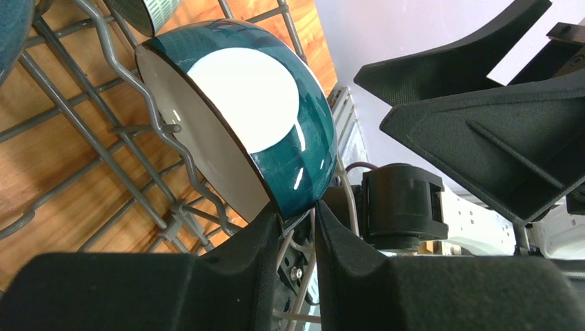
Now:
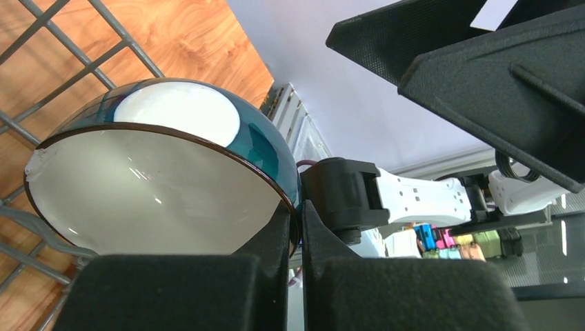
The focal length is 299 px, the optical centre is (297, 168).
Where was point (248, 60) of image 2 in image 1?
[321, 55]
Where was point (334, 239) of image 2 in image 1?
on the gripper
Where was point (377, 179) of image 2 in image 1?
[441, 194]
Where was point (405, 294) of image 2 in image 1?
on the gripper
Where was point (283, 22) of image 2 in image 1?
[358, 26]
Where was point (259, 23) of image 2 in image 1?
[335, 22]
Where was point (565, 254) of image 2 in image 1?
hidden
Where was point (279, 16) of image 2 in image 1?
[356, 19]
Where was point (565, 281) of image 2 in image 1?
out of view
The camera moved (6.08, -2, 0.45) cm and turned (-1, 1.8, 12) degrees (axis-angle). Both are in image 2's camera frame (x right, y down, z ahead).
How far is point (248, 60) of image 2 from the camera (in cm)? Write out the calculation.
Match in image 1: (321, 55)
Lens distortion: small
Corrected for the turn = (321, 55) rotated by (1, -1.8, -12) degrees = (287, 48)
Parallax in x = 287 - 248 = 39 px
Pixels from centre = 287 - 297 = -10 px
Depth = (focal length * move right - pixels from centre * move ahead) / parallax = (299 * 6.08 - (-10) * 0.45) / 39 = (1817.92 - (-4.5)) / 39 = 1822.42 / 39 = 46.7 cm
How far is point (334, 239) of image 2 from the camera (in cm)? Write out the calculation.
Match in image 1: it moves with the camera, so can't triangulate
Estimated depth ≈ 9.2 cm
